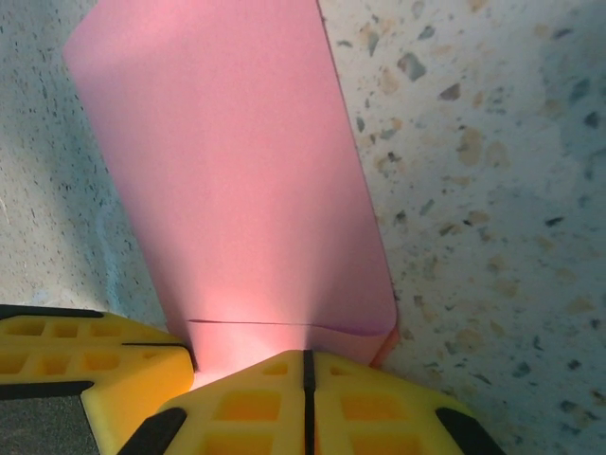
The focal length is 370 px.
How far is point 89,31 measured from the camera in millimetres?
114

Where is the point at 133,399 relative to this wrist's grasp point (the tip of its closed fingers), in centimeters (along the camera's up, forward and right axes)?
(-1.4, 1.4, -5.1)

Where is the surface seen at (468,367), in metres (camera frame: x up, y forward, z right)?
(-0.025, 0.068, 0.030)

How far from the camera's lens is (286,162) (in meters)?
0.080

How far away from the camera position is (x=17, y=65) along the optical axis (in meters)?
0.157

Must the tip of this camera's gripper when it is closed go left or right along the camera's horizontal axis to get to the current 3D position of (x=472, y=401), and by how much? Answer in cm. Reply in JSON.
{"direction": "right", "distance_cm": 3.0}

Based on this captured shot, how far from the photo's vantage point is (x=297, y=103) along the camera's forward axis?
7.4cm

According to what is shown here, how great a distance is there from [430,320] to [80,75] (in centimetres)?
13.4

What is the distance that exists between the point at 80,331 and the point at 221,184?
76mm

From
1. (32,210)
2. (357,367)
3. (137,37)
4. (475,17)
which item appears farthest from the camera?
(32,210)

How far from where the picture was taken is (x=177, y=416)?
60 mm

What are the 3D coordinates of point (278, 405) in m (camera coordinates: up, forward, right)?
(-0.032, 0.067, -0.005)

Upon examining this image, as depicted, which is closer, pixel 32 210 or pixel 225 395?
pixel 225 395

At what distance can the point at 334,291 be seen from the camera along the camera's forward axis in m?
0.082

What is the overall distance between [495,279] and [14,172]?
0.244m

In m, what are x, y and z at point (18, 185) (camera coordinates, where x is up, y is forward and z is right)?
(0.026, 0.207, -0.161)

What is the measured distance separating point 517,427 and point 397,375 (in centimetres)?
2.3

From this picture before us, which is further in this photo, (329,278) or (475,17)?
(329,278)

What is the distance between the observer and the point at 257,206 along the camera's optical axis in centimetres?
9.0

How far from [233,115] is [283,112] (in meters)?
0.015

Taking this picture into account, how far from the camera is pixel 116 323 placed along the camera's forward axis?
5.28 inches

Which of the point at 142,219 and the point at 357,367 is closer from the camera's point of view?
the point at 357,367

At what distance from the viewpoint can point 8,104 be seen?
17.7 centimetres

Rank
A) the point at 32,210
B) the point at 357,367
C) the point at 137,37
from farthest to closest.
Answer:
1. the point at 32,210
2. the point at 137,37
3. the point at 357,367

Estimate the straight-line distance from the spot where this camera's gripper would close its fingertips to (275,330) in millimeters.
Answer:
14

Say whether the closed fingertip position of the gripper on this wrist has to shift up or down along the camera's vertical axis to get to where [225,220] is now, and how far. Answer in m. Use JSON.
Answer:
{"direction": "up", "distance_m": 0.038}

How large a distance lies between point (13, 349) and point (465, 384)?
0.120 m
